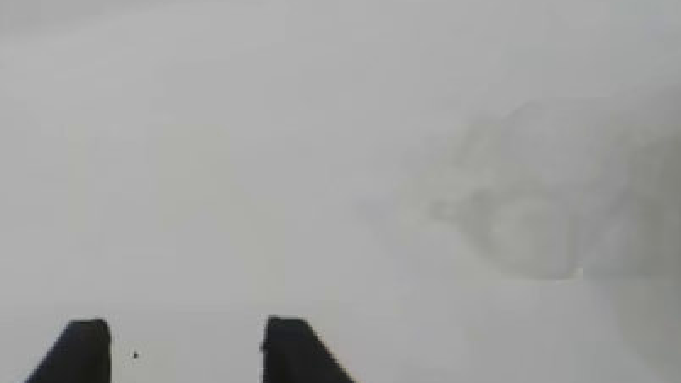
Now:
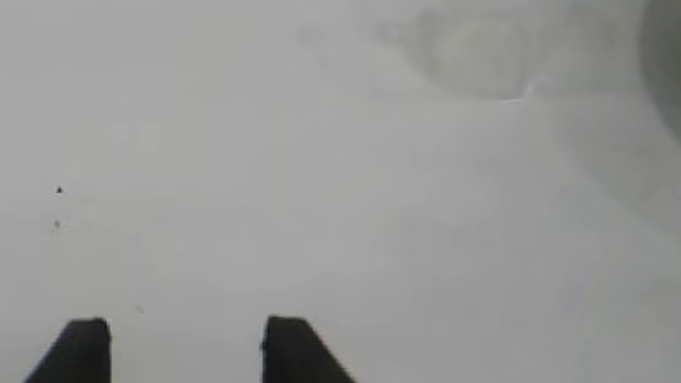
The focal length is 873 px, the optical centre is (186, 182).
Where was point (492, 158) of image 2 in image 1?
[543, 339]
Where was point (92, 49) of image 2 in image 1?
[166, 222]
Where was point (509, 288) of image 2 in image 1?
out of view
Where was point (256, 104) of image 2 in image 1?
[318, 278]
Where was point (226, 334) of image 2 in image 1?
out of view
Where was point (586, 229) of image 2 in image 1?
out of view
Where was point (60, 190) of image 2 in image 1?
[135, 358]
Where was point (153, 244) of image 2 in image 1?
out of view
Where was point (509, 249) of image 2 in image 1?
out of view
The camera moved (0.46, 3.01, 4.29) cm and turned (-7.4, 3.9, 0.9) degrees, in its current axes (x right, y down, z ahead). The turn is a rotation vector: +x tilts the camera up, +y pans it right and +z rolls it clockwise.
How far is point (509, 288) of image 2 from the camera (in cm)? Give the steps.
In image 1: out of view, so can't triangulate
Depth ≈ 39.7 cm
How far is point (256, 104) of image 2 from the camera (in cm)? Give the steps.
In image 1: (318, 278)
Lens distortion: small
Corrected for the turn = (318, 278) rotated by (7.4, -3.9, -0.9) degrees = (258, 163)
Disparity in y = 163 - 104 = 59 px
Pixels from centre = 163 - 182 = -19 px
Depth = (focal length * move down - pixels from centre * move ahead) / disparity = (873 * 3.01 - (-19) * 4.29) / 59 = (2627.73 - (-81.51)) / 59 = 2709.24 / 59 = 45.9 cm
